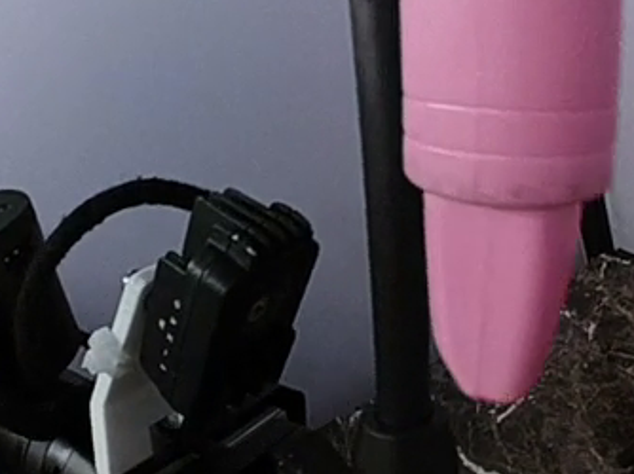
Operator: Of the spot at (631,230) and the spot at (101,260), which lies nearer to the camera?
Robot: the spot at (101,260)
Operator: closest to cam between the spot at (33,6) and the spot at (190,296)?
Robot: the spot at (190,296)
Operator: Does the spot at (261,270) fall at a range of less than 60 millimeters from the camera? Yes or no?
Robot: no
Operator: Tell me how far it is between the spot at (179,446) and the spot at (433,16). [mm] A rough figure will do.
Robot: approx. 146 millimeters
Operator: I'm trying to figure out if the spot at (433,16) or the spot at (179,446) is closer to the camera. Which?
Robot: the spot at (433,16)
